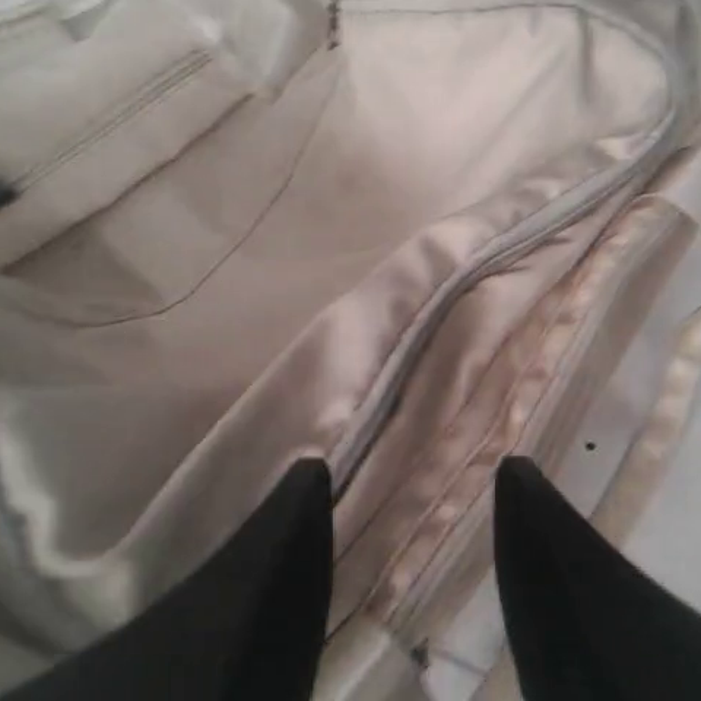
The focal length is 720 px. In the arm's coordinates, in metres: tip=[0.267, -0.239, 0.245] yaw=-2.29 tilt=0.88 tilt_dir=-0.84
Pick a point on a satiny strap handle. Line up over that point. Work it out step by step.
Satiny strap handle: at (679, 383)
Where the gripper would land: (362, 596)
Error right in the image ≈ 0.185 m
Error up in the image ≈ 0.134 m
Image right, in the arm's axes = (cos(yaw), sin(yaw)) = (cos(-2.29), sin(-2.29)) = (-0.659, -0.752)
Image up, in the arm's axes = (-sin(yaw), cos(yaw)) = (0.752, -0.659)
Move = error right × image right + error up × image up = 0.185 × (-0.659, -0.752) + 0.134 × (0.752, -0.659) = (-0.021, -0.227) m
Goal = tip + move = (0.267, -0.239) + (-0.021, -0.227) = (0.246, -0.466) m
Distance to move = √((-0.021)² + (-0.227)²) = 0.228 m
Lined up before moving (within 0.02 m)? 0.228 ≥ 0.02, so no
